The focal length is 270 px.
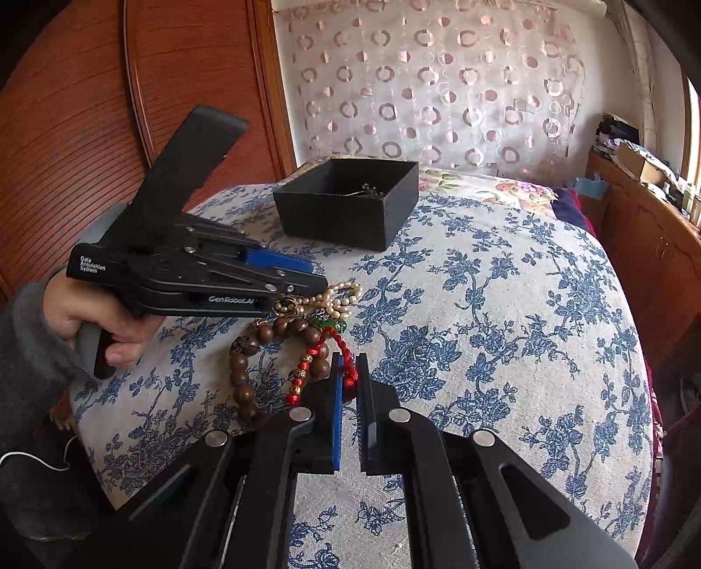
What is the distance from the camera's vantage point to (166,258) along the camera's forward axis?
0.113 m

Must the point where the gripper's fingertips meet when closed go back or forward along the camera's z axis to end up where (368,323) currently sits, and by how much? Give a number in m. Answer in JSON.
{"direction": "forward", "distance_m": 0.067}

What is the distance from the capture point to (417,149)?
1.826 meters

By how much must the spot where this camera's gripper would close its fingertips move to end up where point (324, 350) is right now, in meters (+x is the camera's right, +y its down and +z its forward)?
(-0.017, -0.001, 0.041)

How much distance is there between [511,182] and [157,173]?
140.9cm

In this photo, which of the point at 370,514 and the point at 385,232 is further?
the point at 385,232

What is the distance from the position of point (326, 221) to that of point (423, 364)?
0.169m

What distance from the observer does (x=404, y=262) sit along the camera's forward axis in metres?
0.243

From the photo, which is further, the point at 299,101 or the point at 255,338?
the point at 299,101

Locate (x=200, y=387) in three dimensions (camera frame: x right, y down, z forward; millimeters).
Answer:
(-108, 67, 167)

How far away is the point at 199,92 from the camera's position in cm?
72.8

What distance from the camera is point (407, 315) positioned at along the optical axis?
0.197 meters

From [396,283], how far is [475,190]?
3.471ft

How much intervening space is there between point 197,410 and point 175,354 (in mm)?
65

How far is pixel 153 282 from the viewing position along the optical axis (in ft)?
0.314

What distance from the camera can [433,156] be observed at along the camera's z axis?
1.815m

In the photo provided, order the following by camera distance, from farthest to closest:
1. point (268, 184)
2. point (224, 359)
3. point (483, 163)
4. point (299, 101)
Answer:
point (299, 101) → point (483, 163) → point (268, 184) → point (224, 359)

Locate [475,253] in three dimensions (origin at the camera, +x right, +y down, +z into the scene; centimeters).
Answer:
(12.4, -4.1, 24.2)

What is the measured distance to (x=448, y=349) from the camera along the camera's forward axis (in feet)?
0.558

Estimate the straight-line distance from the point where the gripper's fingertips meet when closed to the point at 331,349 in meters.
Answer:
0.054

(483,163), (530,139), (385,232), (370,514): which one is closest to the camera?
(370,514)

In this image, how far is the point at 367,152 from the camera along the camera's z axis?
1998mm

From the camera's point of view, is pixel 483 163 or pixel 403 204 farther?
pixel 483 163

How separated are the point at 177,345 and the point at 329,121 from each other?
2.265 m

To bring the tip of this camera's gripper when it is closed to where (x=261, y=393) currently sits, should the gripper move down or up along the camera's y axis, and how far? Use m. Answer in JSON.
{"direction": "down", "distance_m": 0.028}

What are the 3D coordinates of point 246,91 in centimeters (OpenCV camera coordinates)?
(-49.1, -97.5, 94.9)

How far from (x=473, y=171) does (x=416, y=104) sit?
665mm
